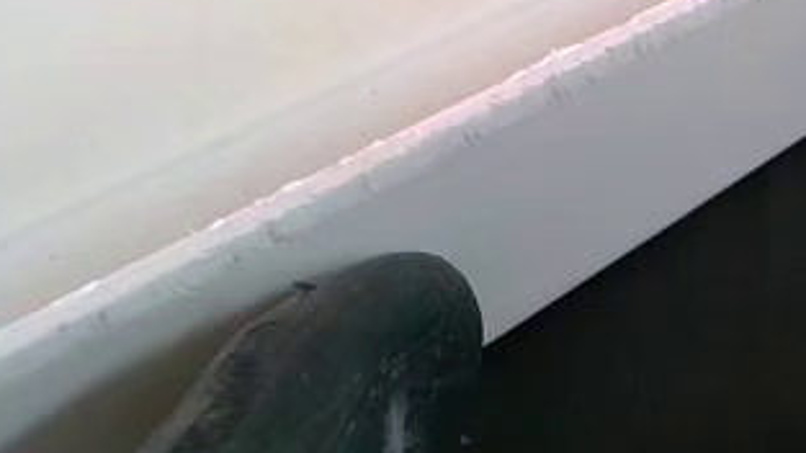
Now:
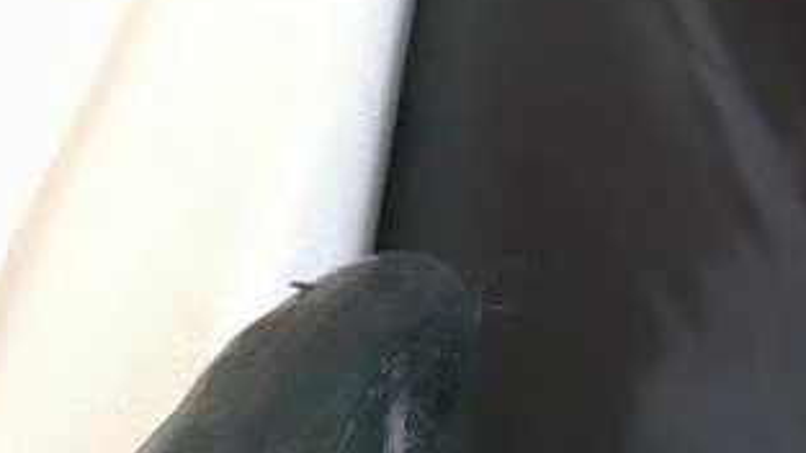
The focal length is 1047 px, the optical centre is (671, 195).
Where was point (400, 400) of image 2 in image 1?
on the gripper
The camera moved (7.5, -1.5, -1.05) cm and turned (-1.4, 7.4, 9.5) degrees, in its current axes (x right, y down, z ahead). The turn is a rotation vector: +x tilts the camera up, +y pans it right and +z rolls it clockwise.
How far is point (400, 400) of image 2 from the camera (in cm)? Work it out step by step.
Match in image 1: it moves with the camera, so can't triangulate
Depth by eye: about 7.7 cm
